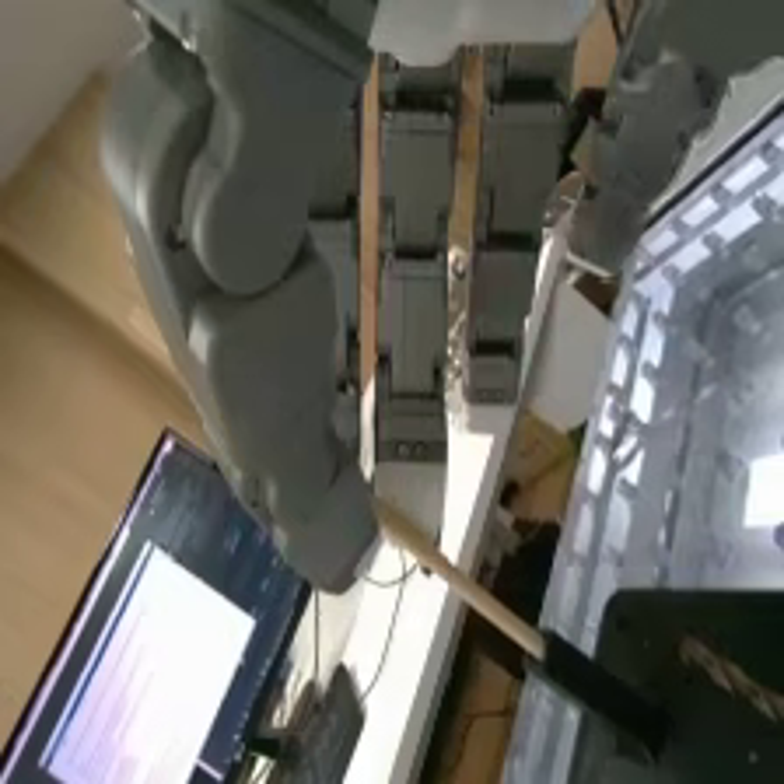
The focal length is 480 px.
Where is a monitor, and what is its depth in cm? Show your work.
Pixel: (159, 614)
Edges: (77, 603), (265, 698)
Apparent size = √((265 − 77)² + (698 − 603)²) = 211 px
Actual size ≈ 32.3 cm
Distance = focal length × actual size ÷ apparent size = 480 × 32.3 ÷ 211 = 73.5 cm
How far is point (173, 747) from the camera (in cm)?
73.7
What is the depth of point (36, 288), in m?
2.324
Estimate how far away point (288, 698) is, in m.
0.988
